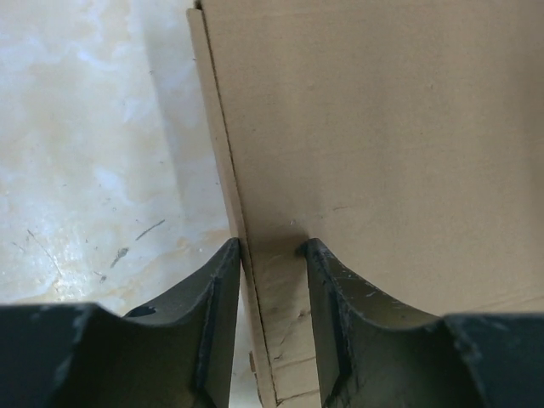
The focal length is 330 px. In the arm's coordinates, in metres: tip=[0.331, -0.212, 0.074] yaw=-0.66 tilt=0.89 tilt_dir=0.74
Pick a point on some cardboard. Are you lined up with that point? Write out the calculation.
Cardboard: pixel (376, 127)
Where the gripper would land if it went straight down: (278, 247)
Gap right in the picture ≈ 0.046 m
Gap up in the picture ≈ 0.055 m
Picture right, in the arm's axes = (cos(yaw), sin(yaw)) = (cos(-0.66), sin(-0.66)) = (0.790, -0.613)
Picture up, in the arm's axes = (-sin(yaw), cos(yaw)) = (0.613, 0.790)
Move = gap right × picture right + gap up × picture up = 0.046 × (0.790, -0.613) + 0.055 × (0.613, 0.790) = (0.070, 0.015) m
New position = tip + move = (0.331, -0.212) + (0.070, 0.015) = (0.401, -0.197) m
Length of the move = √(0.070² + 0.015²) = 0.072 m
Lined up (within 0.02 m)? 0.072 ≥ 0.02, so no
